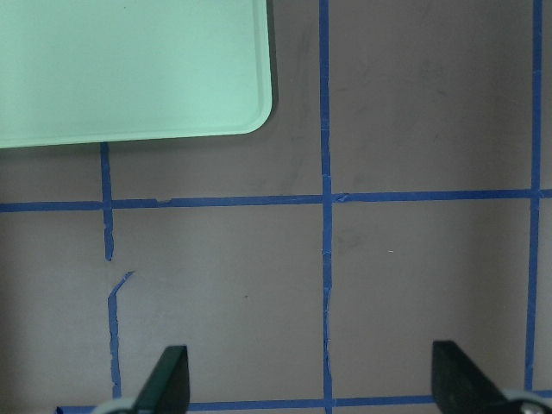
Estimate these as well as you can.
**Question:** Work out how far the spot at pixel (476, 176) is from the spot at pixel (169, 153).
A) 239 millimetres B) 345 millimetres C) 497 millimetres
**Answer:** B) 345 millimetres

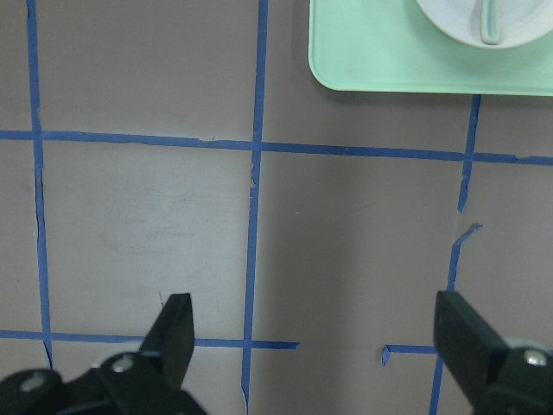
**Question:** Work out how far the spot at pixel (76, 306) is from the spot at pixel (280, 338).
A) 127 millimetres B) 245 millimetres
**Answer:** B) 245 millimetres

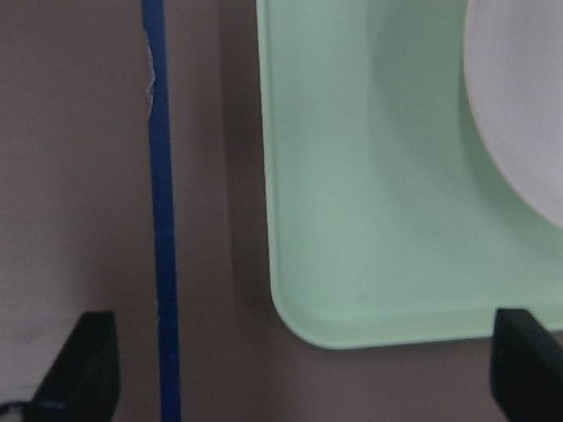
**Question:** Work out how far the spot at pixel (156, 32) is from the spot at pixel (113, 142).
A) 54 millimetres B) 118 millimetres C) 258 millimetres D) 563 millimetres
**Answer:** A) 54 millimetres

